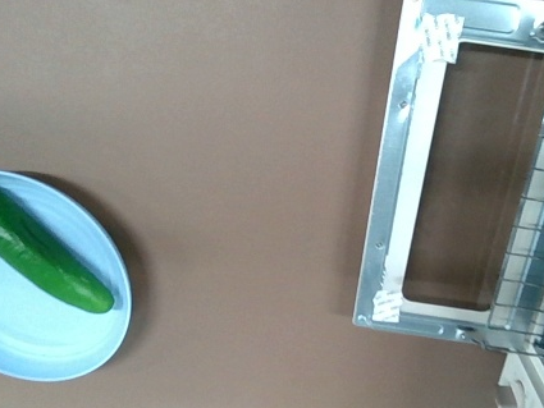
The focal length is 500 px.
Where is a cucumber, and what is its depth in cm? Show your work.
Location: (0, 221)
Edge pixels: (17, 270), (50, 233)
Apparent size = √((50 − 17)² + (270 − 233)²) = 50 px
Real size ≈ 4.5 cm
Depth = focal length × real size ÷ apparent size = 500 × 4.5 ÷ 50 = 45.0 cm
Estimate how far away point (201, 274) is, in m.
0.493
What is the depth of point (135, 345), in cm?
53.2
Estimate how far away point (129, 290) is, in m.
0.479
